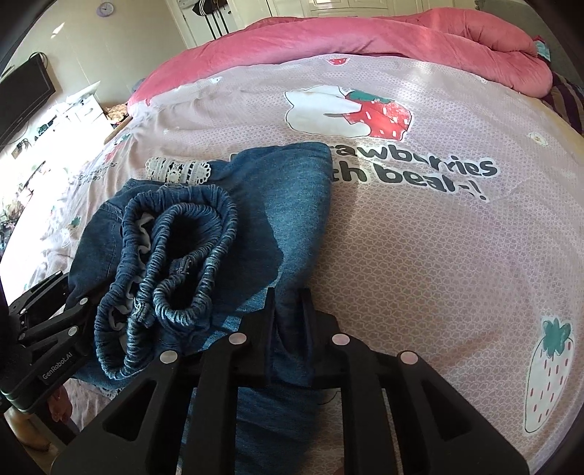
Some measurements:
the depth at the surface at <326, 319>?
A. 43.0 cm B. 15.0 cm C. 25.4 cm D. 8.9 cm
D
Of the surface at <454, 272> and the surface at <427, 154>, is the latter farther from the camera?
A. No B. Yes
B
From the camera, how far is the surface at <433, 281>?
A. 5.6 cm B. 10.3 cm
B
